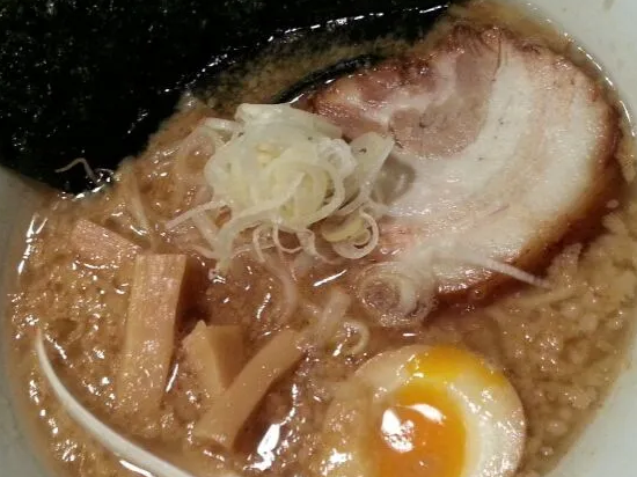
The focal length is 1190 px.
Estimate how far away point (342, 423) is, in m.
0.284
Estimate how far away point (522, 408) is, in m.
0.278
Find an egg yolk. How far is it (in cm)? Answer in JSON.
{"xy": [425, 425], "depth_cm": 28.0}
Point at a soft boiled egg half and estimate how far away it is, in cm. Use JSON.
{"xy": [419, 445], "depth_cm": 27.8}
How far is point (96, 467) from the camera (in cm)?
29.6
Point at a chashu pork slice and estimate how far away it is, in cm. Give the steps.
Position in the image: (480, 152)
Edges: (313, 94), (605, 196)
Size in the image = √((605 - 313)² + (196 - 94)²) = 309 px
True size ≈ 7.9 cm
Distance = focal length × true size / size in the image = 1190 × 7.9 / 309 = 30.4 cm
